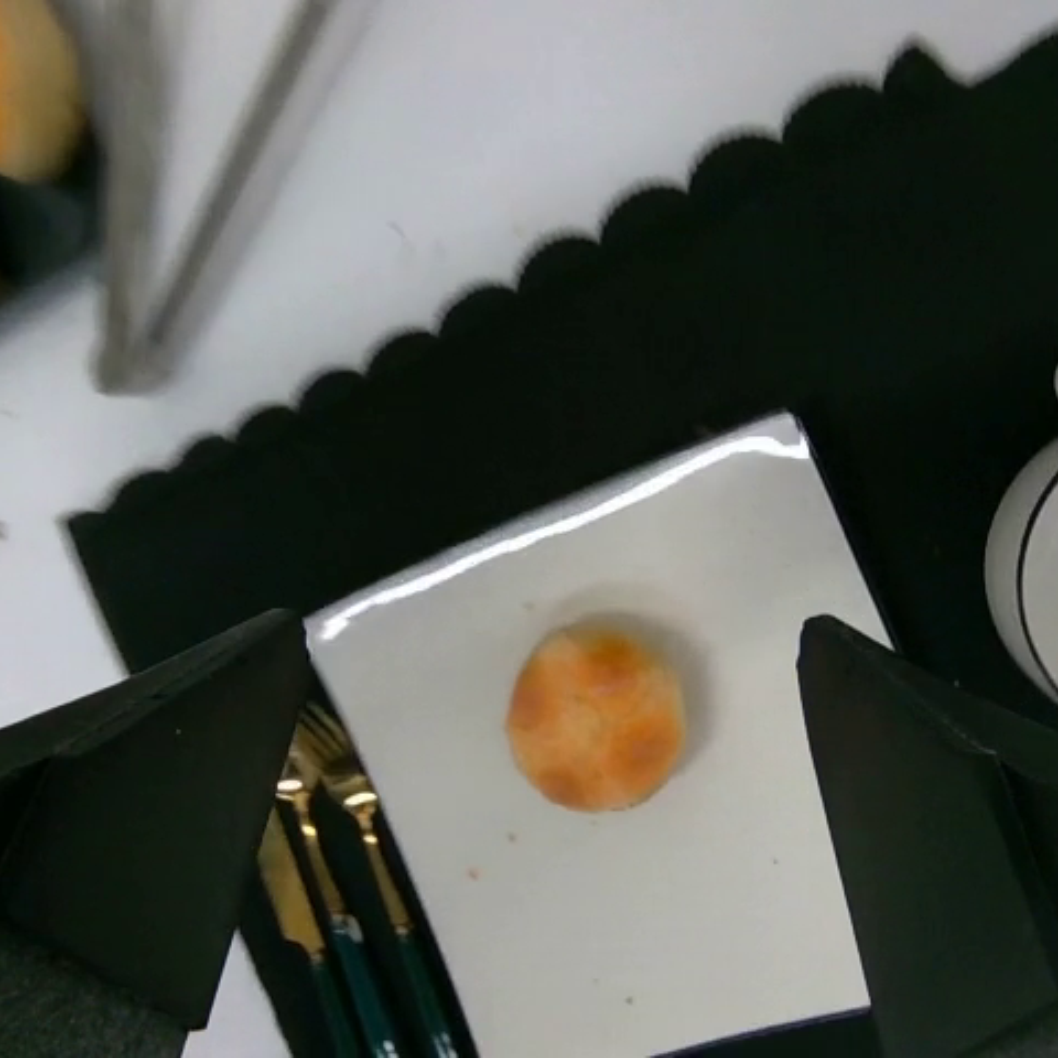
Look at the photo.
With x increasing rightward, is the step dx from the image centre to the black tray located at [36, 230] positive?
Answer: No
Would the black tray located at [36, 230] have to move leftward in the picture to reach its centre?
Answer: No
